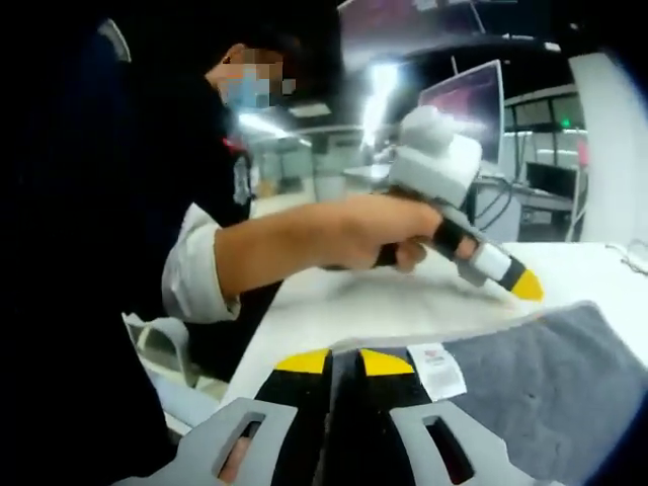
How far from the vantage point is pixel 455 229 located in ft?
0.561

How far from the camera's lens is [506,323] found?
150 mm

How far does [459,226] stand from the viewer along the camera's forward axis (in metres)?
0.171

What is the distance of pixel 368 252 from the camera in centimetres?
17.7

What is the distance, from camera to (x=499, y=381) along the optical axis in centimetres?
10.2
